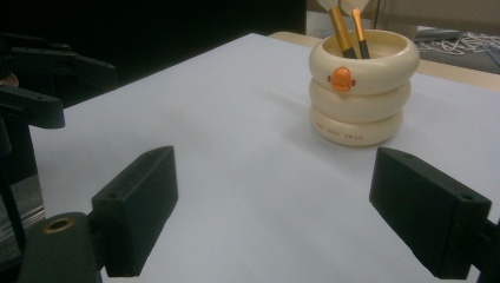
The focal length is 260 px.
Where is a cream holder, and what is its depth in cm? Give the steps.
Position in the image: (360, 89)
Opposite edges: (309, 88), (410, 88)
Size in the image = 410 - 309 = 101 px
Actual size: about 9.7 cm
Depth = focal length * actual size / size in the image = 260 * 9.7 / 101 = 25.0 cm
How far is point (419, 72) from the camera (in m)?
0.42
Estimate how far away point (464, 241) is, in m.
0.07
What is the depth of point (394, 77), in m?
0.23
